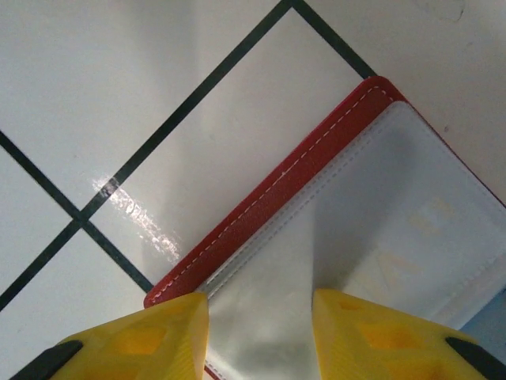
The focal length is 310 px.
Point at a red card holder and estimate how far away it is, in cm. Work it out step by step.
Location: (261, 206)
Opposite edges: (144, 303), (393, 85)
Apparent size = sqrt((393 - 144)^2 + (303 - 85)^2) = 331 px
Physical size: about 10.6 cm
Distance from the camera = focal length * physical size / apparent size = 310 * 10.6 / 331 = 9.9 cm
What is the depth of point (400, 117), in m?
0.088
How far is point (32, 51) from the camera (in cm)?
10.3
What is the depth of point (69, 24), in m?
0.102
